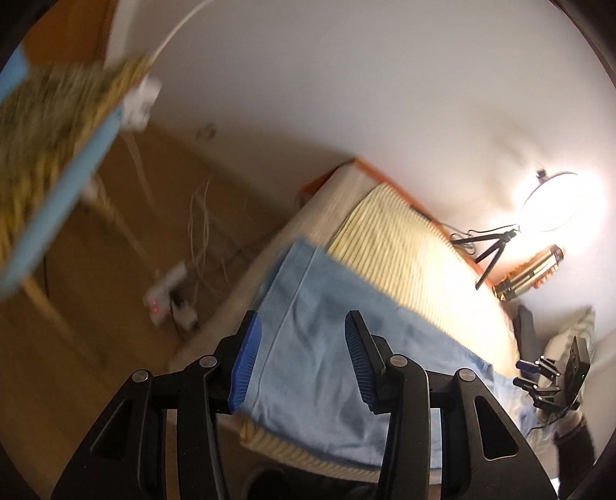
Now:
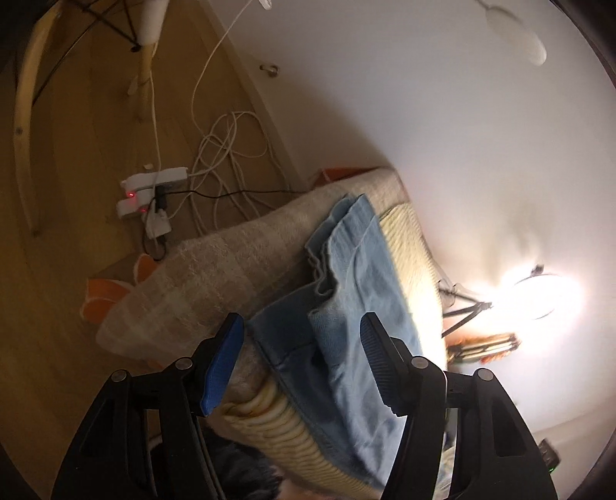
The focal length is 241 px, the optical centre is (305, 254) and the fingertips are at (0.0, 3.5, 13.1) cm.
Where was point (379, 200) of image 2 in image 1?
[329, 219]
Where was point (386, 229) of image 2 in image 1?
[342, 247]
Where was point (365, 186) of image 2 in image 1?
[308, 218]
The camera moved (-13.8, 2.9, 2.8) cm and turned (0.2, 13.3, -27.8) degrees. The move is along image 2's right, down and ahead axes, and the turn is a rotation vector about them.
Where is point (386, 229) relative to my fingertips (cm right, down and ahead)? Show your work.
Match in image 1: (342, 247)
Lens distortion: small
With the camera's turn undone = (342, 247) rotated by (-0.2, -13.3, 27.8) degrees = (287, 252)
Disparity in x = 287 - 386 = -99 px
Pixels from centre = 287 - 305 = -18 px
Depth = (focal length * move right - pixels from centre * move ahead) / disparity = (241 * (-13.8) - (-18) * 2.8) / (-99) = (-3325.8 - (-50.4)) / (-99) = -3275.4 / (-99) = 33.1 cm
Right of the camera: about 11.6 cm
Down from the camera: about -3.5 cm
From the fingertips = (right, down, depth) - fingertips = (11.6, -3.5, 33.1) - (0.0, 3.5, 13.1) = (11.6, -7.0, 20.0) cm
Between the fingers? no
